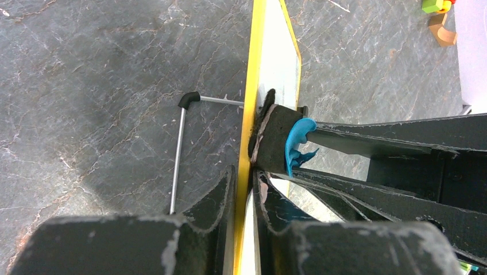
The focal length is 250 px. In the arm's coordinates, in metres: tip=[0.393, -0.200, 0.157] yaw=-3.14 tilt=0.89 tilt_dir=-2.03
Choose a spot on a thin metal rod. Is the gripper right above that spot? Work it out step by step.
Thin metal rod: at (183, 110)
Spot straight below the gripper: (180, 142)
Gap right in the image ~ 0.004 m
Gap up in the image ~ 0.036 m
Image right, in the arm's axes = (cos(yaw), sin(yaw)) = (cos(-3.14), sin(-3.14)) = (-1.000, -0.002)
Image up, in the arm's axes = (-sin(yaw), cos(yaw)) = (0.002, -1.000)
Move = gap right * image right + gap up * image up = 0.004 * (-1.000, -0.002) + 0.036 * (0.002, -1.000) = (-0.004, -0.036) m
Target = tip + move = (0.393, -0.200) + (-0.004, -0.036) = (0.389, -0.236) m
Distance to move = sqrt((-0.004)**2 + (-0.036)**2) = 0.036 m
Lined up (within 0.02 m)? 0.036 >= 0.02, so no
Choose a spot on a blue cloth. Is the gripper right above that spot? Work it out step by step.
Blue cloth: at (305, 125)
Spot straight below the gripper: (180, 142)
Gap right in the image ~ 0.022 m
Gap up in the image ~ 0.027 m
Image right, in the arm's axes = (cos(yaw), sin(yaw)) = (cos(-3.14), sin(-3.14)) = (-1.000, -0.002)
Image up, in the arm's axes = (-sin(yaw), cos(yaw)) = (0.002, -1.000)
Move = gap right * image right + gap up * image up = 0.022 * (-1.000, -0.002) + 0.027 * (0.002, -1.000) = (-0.022, -0.027) m
Target = tip + move = (0.393, -0.200) + (-0.022, -0.027) = (0.371, -0.227) m
Distance to move = sqrt((-0.022)**2 + (-0.027)**2) = 0.035 m
Lined up (within 0.02 m)? 0.035 >= 0.02, so no
